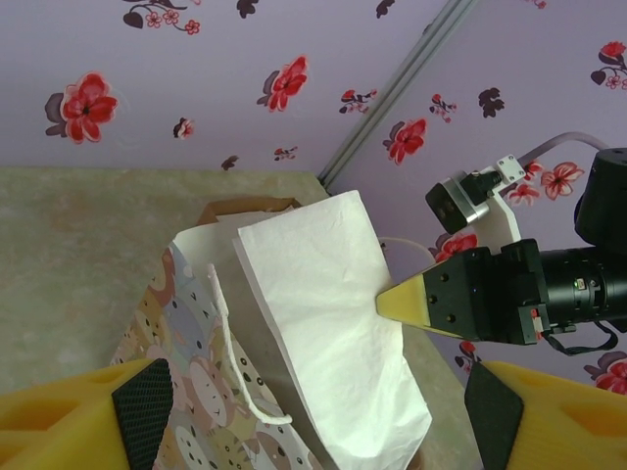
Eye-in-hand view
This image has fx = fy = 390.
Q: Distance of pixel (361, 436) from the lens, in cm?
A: roughly 24.7 cm
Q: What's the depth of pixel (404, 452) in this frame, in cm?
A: roughly 26.6 cm
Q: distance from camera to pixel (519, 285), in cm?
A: roughly 24.5 cm
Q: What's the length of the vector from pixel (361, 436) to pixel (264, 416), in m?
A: roughly 0.071 m
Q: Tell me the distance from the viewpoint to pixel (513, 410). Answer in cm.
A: roughly 7.4 cm
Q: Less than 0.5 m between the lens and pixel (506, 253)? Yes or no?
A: yes
